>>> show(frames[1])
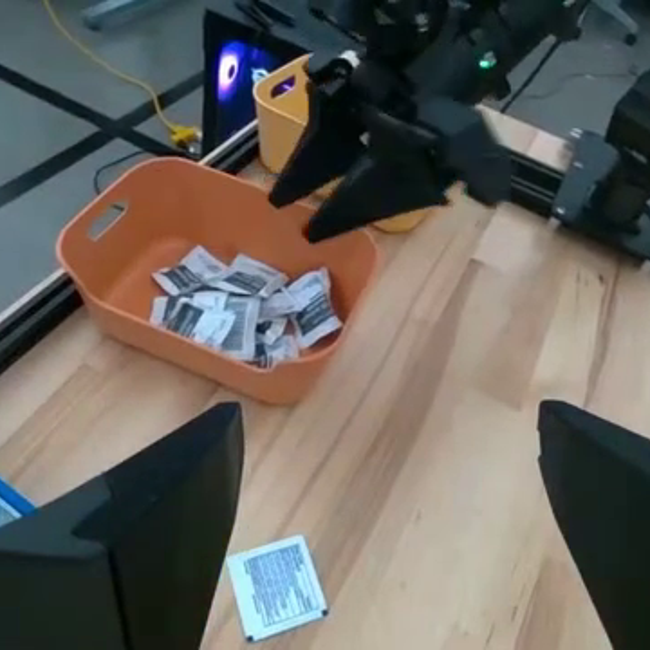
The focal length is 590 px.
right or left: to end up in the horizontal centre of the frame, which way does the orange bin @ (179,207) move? Right
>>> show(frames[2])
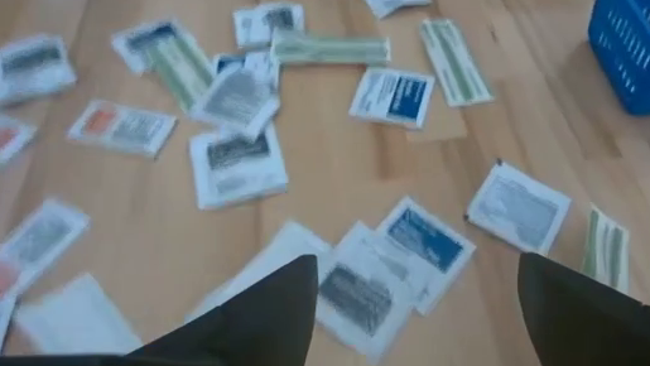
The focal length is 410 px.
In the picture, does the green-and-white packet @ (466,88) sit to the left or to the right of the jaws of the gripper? Right
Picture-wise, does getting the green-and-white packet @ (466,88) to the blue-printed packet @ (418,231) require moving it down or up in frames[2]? Down
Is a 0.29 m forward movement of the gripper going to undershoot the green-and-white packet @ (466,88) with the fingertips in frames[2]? No
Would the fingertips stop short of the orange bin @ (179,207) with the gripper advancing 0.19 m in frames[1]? Yes
